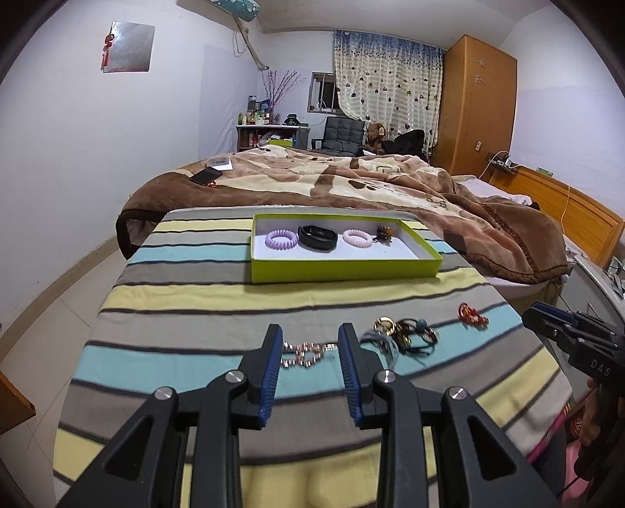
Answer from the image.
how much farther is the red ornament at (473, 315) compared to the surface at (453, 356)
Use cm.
4.8

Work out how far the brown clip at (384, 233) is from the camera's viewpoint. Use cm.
41.4

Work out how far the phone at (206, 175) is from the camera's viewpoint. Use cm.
86.0

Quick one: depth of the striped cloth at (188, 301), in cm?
24.7

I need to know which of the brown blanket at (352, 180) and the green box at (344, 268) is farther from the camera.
brown blanket

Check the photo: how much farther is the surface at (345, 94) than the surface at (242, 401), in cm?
208.5

